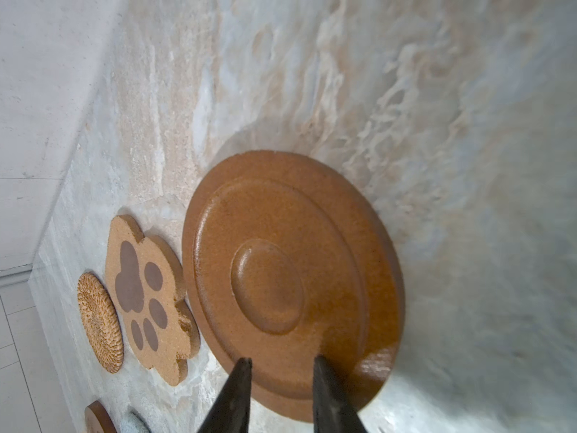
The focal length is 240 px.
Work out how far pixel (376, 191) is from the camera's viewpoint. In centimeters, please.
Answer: 8.3 cm, roughly.
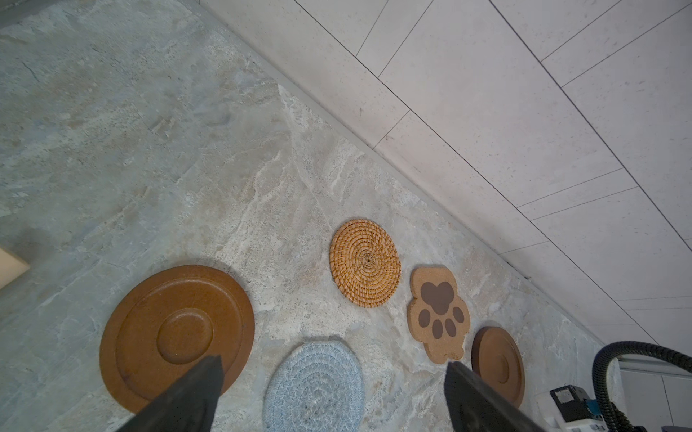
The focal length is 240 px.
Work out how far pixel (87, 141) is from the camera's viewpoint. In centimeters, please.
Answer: 21.8 cm, roughly.
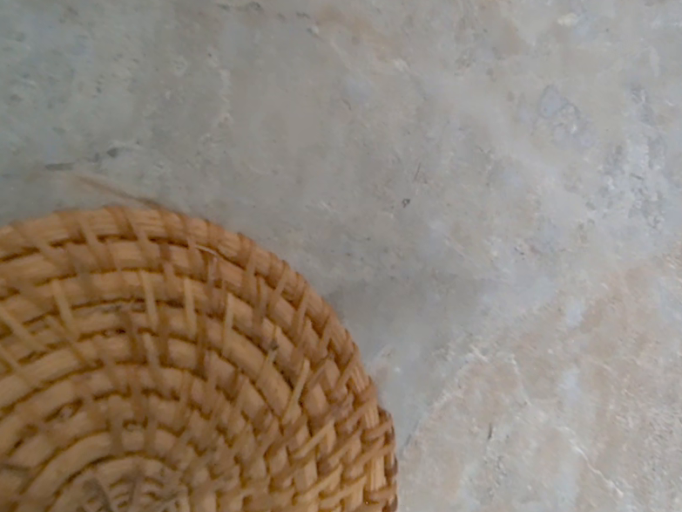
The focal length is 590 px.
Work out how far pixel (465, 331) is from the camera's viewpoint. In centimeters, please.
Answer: 14.1 cm, roughly.
